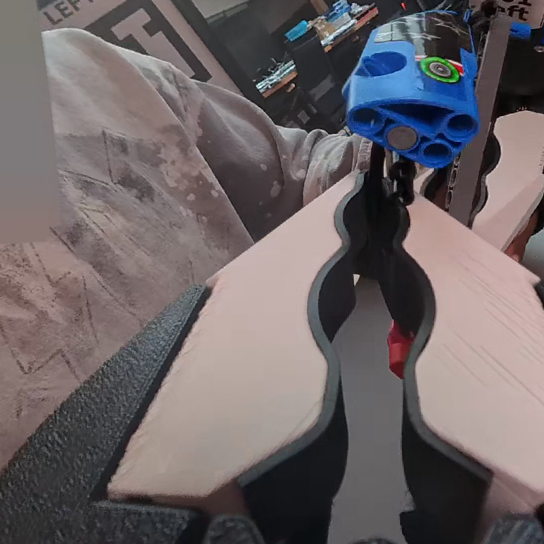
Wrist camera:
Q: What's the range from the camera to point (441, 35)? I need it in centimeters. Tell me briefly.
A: Estimated at 10.5 centimeters.
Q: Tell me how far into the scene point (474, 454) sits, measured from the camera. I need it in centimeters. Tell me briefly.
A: Depth: 6.6 centimeters.
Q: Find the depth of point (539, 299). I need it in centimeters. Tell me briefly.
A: Around 8.5 centimeters.
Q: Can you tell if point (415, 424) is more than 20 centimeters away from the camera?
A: No.
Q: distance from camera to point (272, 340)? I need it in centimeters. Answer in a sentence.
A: I'd say 8.6 centimeters.
